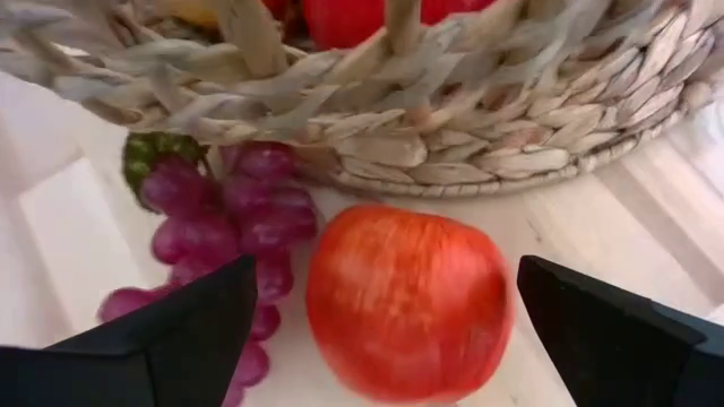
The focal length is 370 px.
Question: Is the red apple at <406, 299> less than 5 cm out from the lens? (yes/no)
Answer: No.

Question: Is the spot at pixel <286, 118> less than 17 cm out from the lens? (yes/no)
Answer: Yes.

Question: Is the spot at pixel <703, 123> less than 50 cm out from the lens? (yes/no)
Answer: Yes.

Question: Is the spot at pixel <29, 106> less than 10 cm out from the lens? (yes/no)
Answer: No.

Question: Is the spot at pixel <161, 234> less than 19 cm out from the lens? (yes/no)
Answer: Yes.

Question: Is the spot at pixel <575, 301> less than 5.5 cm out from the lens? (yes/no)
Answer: No.

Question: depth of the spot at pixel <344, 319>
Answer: 11.1 cm.

